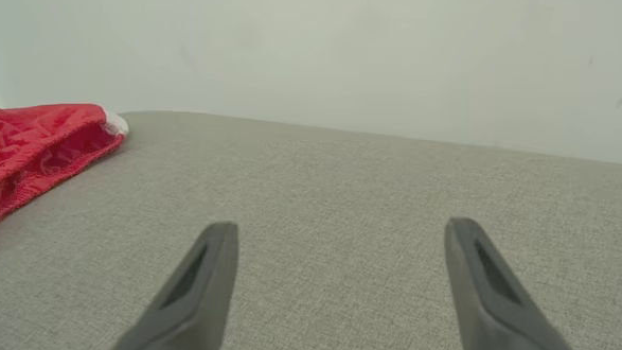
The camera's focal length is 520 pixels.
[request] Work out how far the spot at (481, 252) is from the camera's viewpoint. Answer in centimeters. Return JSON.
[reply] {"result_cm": 9.5}
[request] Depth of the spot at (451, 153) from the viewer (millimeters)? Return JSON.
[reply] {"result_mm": 414}
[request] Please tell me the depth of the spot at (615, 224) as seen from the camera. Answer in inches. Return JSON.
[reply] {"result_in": 11.2}
